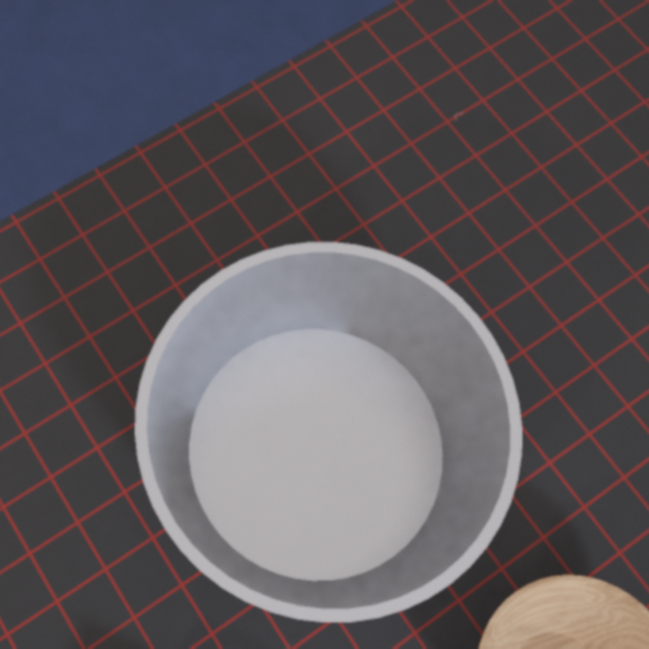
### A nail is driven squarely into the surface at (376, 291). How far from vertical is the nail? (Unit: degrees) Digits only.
79

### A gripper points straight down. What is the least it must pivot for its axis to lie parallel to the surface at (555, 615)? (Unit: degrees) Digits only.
39

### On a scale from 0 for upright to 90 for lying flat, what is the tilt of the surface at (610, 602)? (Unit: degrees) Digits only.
32

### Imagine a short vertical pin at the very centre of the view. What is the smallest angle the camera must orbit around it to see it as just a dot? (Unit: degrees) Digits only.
20

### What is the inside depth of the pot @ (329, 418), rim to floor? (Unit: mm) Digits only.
58

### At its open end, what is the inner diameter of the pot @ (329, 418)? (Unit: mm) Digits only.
138

